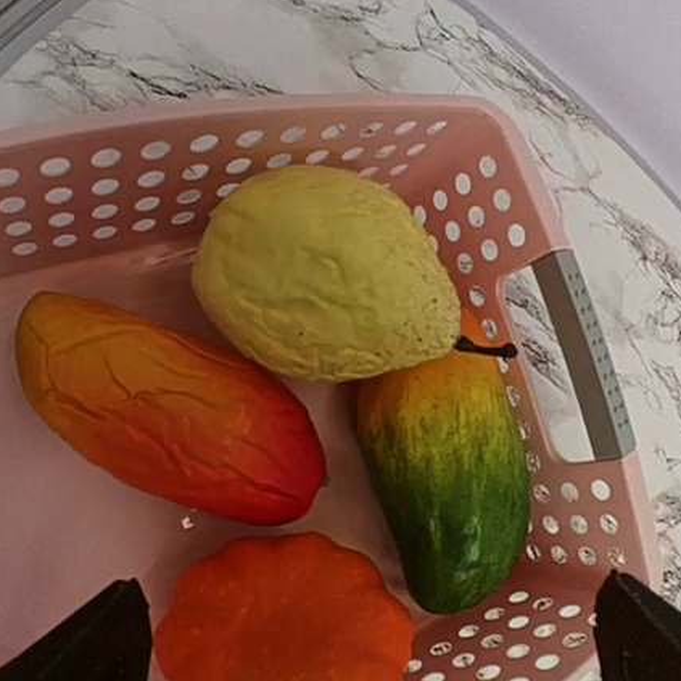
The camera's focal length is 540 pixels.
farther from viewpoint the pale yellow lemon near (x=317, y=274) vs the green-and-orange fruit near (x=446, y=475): The green-and-orange fruit
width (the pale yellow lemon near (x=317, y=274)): 7.8 centimetres
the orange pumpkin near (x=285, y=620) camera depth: 13.8 centimetres
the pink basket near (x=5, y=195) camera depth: 13.0 centimetres
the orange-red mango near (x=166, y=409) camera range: 14.9 centimetres
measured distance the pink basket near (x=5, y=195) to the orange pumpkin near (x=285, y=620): 14.6 centimetres
